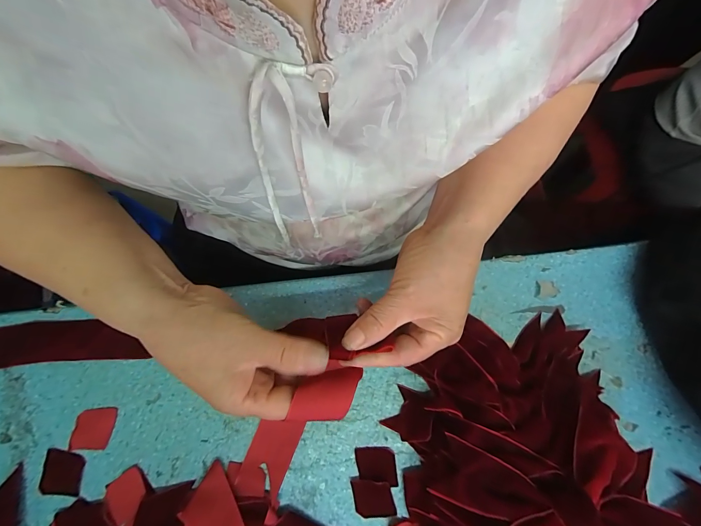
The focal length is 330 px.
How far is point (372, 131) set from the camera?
0.630ft

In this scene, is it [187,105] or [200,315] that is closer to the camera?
[187,105]

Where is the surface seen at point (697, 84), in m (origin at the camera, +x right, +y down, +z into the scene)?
(0.538, -0.276, 0.511)

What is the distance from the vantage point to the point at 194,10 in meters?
0.137

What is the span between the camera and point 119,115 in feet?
0.557

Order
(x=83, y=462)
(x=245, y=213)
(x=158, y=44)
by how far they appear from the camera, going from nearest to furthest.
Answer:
(x=158, y=44)
(x=245, y=213)
(x=83, y=462)

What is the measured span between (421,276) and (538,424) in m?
0.157

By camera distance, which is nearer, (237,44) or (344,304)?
(237,44)

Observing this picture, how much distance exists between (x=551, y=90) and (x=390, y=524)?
0.345 m

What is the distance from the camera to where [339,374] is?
0.236 m

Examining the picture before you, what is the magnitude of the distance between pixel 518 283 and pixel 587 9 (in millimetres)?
236

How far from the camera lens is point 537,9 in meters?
0.164

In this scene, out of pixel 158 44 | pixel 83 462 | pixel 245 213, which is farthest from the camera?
pixel 83 462

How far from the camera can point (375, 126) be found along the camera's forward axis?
189 mm

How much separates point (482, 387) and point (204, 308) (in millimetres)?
231

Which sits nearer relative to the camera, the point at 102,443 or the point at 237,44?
the point at 237,44

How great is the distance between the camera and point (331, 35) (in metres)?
0.149

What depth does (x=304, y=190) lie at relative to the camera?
221 millimetres

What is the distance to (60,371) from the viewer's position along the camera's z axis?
303 millimetres

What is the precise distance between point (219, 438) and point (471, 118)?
324mm

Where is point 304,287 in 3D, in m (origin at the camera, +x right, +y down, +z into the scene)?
(-0.047, 0.024, 0.331)

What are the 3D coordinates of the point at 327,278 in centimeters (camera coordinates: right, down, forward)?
(-2.3, 1.6, 33.3)

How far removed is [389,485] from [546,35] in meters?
0.342
